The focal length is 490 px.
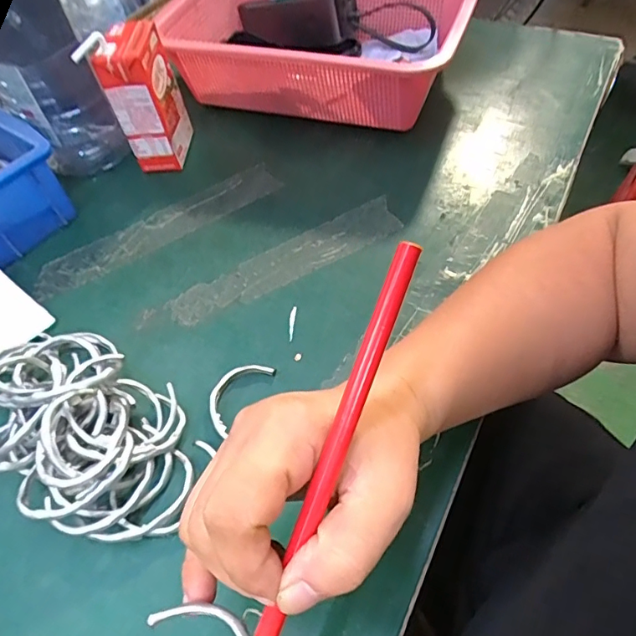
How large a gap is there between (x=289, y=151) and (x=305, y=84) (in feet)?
0.200

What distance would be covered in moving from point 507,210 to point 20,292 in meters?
0.397

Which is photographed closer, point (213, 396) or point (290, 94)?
point (213, 396)

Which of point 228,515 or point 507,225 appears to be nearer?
point 228,515

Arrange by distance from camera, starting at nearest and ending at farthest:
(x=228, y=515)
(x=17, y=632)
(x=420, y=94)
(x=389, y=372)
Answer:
(x=228, y=515), (x=389, y=372), (x=17, y=632), (x=420, y=94)

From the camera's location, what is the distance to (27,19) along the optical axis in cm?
42.6

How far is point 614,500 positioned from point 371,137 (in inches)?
15.09

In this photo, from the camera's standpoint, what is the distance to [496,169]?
0.447m

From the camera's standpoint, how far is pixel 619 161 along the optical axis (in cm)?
157.1

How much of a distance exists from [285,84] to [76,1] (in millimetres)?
307

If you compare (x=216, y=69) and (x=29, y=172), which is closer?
(x=29, y=172)

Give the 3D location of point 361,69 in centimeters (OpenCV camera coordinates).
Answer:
(3.7, -20.8, 42.0)

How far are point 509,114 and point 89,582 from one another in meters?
0.522

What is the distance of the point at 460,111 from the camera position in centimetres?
50.0

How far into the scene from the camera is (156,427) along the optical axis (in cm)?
31.8

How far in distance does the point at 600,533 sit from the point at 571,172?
0.339m

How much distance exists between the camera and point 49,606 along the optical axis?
10.41 inches

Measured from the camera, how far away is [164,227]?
438 mm

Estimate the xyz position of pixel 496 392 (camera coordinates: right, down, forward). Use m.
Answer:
(0.097, 0.040, 0.262)

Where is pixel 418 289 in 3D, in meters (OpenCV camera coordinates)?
(0.077, -0.022, 0.374)

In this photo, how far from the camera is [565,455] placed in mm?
393

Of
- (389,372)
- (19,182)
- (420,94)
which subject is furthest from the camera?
(420,94)

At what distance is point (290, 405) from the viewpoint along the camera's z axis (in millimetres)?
180
